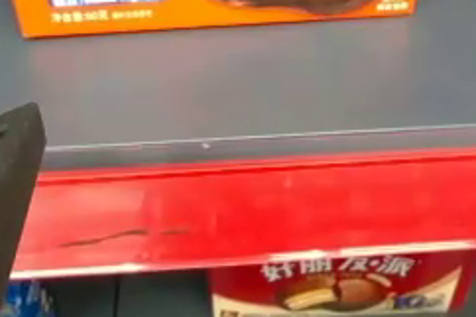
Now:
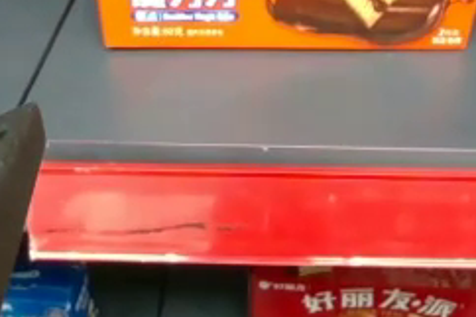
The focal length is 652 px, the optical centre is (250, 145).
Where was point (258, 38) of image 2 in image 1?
[191, 16]
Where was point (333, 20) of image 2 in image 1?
out of view
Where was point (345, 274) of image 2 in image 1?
hidden
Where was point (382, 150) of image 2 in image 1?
[332, 135]
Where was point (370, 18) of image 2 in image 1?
out of view
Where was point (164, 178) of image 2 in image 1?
[98, 185]
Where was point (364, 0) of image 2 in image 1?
out of view
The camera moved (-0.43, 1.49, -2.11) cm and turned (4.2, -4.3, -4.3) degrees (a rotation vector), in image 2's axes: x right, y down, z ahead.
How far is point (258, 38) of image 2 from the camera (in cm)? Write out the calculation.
Same point in image 1: (191, 16)
Lens distortion: small
With the camera's turn undone = (191, 16) rotated by (-4.2, 4.3, 4.3) degrees = (248, 63)
Parallax in y = 63 - 38 = 25 px
Pixels from centre = 63 - 145 = -82 px
Depth = (focal length · move down - pixels from centre · move ahead) / parallax = (652 · 1.49 - (-82) · (-2.11)) / 25 = (971.48 - 173.02) / 25 = 798.46 / 25 = 31.9 cm
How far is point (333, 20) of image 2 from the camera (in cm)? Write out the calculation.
Same point in image 1: out of view, so can't triangulate
Estimated depth ≈ 31.5 cm
